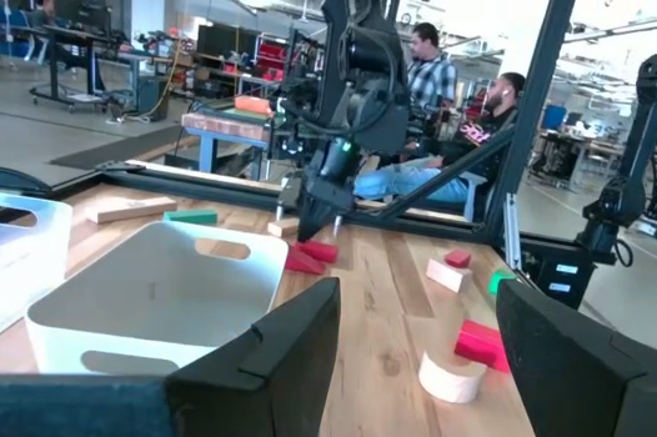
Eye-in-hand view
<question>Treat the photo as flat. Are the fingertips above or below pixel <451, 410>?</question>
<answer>In the photo, the fingertips are above pixel <451, 410>.</answer>
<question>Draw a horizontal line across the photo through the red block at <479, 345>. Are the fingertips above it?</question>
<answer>Yes.</answer>
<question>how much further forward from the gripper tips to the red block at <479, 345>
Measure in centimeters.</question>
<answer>Something like 26.8 cm.</answer>
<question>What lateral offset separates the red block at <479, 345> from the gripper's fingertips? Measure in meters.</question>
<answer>Should be 0.085 m right.</answer>
